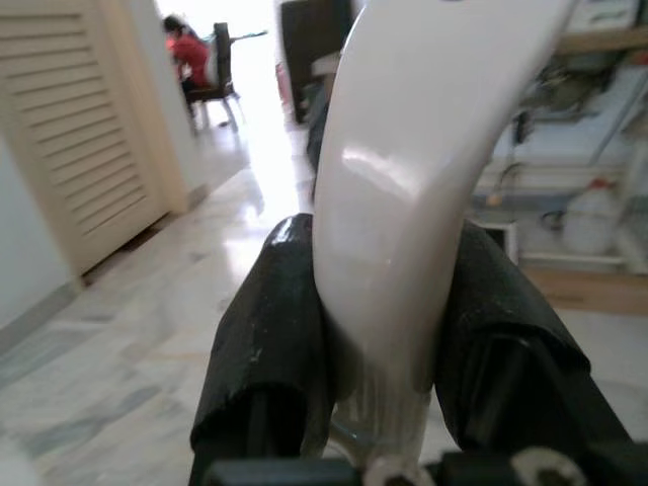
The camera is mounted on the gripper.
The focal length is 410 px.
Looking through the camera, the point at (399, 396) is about 6.6 cm away.
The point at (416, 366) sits 6.4 cm from the camera.
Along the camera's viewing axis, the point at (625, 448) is 6.7 cm out.
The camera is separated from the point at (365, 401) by 6.8 cm.
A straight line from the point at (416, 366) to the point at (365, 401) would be 1.1 cm long.
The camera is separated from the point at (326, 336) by 6.5 cm.
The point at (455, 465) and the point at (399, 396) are 1.5 cm apart.
